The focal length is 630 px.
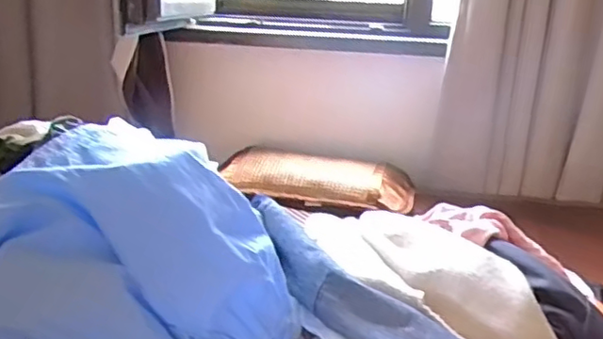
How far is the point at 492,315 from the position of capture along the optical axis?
0.629 m

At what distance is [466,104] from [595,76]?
0.276 metres

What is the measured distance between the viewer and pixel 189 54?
4.401 feet

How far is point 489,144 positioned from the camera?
1402mm

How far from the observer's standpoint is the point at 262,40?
63.34 inches

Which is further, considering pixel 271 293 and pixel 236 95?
pixel 236 95

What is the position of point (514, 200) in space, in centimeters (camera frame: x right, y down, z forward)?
(48.8, 7.0, 142.3)

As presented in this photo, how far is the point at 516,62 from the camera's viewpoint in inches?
52.30

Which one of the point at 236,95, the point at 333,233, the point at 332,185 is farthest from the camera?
the point at 236,95

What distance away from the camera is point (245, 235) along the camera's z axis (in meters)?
0.617

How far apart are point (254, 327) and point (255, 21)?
3.661 ft

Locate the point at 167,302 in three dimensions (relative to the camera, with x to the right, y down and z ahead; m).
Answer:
(-0.127, 0.126, 0.597)

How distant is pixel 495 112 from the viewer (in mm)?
1372

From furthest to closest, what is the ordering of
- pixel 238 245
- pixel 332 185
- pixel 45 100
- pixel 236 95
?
pixel 45 100, pixel 236 95, pixel 332 185, pixel 238 245

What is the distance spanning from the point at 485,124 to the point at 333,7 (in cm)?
52.8

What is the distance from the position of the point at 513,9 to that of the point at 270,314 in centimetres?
93.9

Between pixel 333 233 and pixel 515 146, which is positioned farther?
pixel 515 146

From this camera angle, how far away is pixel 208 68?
137.3 centimetres

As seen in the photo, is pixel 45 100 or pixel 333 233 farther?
pixel 45 100

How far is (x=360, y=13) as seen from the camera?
168.3cm

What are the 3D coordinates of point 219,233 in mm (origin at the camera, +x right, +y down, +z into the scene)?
(-77, 60, 591)

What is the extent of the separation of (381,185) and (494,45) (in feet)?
1.244

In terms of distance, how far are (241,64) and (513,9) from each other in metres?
0.591
